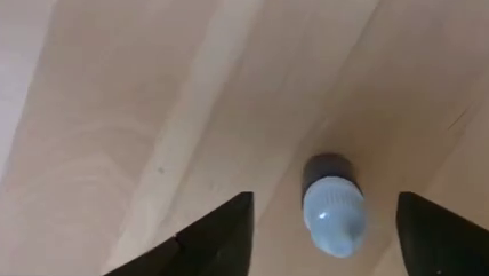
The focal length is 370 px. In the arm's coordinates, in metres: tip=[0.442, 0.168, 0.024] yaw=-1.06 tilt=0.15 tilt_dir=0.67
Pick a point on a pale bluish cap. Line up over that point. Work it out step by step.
Pale bluish cap: at (331, 209)
Where the gripper would land: (320, 210)
Error right in the image: about 0.002 m
Error up in the image: about 0.006 m
Image right, in the arm's axes = (cos(yaw), sin(yaw)) = (cos(-1.06), sin(-1.06)) = (0.489, -0.872)
Image up, in the arm's axes = (-sin(yaw), cos(yaw)) = (0.872, 0.489)
Move = error right * image right + error up * image up = 0.002 * (0.489, -0.872) + 0.006 * (0.872, 0.489) = (0.006, 0.001) m
Goal = tip + move = (0.442, 0.168) + (0.006, 0.001) = (0.448, 0.169) m
Length of the move = sqrt(0.006^2 + 0.001^2) = 0.006 m
Lined up to begin with (within 0.02 m)? 0.006 < 0.02, so yes
